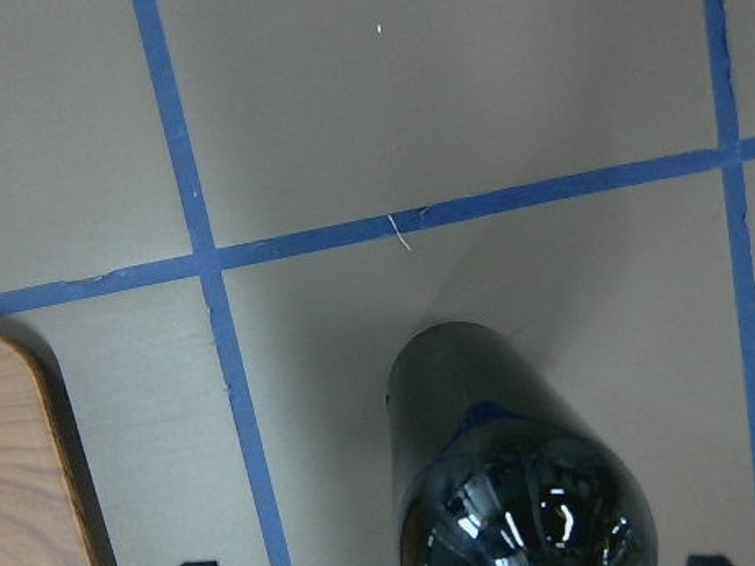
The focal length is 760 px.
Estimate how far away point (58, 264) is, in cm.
34.1
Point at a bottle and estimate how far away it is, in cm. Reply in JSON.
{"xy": [527, 540], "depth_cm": 17.5}
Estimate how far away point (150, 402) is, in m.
0.355
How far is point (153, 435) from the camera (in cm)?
35.8
